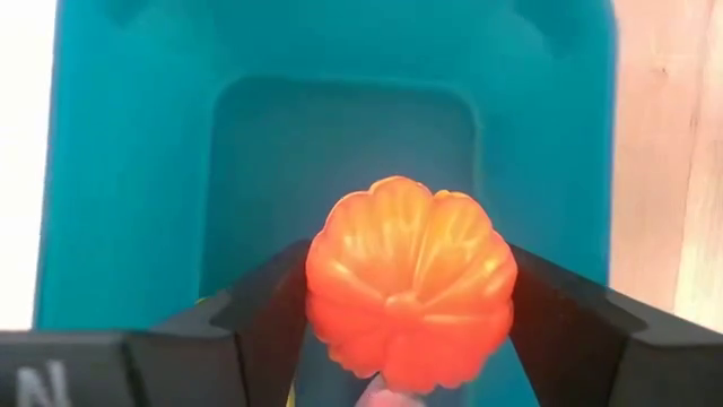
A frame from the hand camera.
After exchanging the two side halves of this picture, would the left half contain the part of the shallow teal-blue plastic container seen at (242,106)?
Answer: No.
If the image were mistakenly rotated a full 360 degrees, which side of centre would the shallow teal-blue plastic container seen at (242,106) land on, right or left?
Answer: Left.
